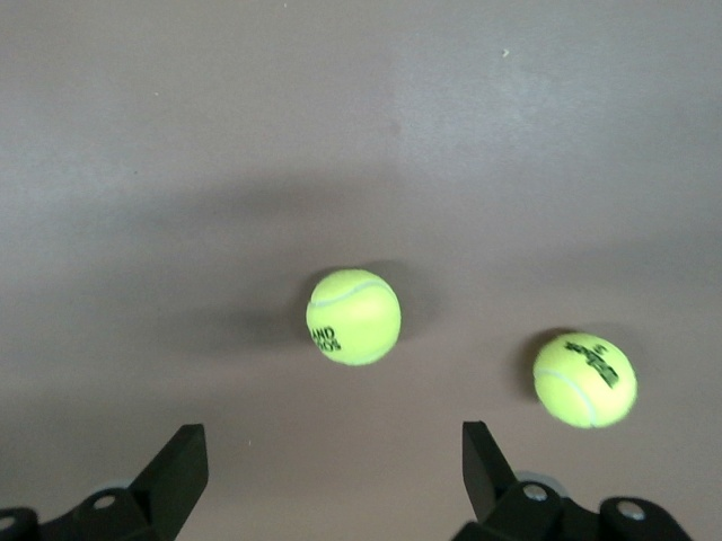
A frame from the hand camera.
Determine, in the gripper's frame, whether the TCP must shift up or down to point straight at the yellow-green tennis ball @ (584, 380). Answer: down
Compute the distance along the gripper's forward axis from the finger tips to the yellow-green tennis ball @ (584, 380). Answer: 0.132 metres
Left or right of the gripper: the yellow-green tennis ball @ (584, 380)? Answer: right
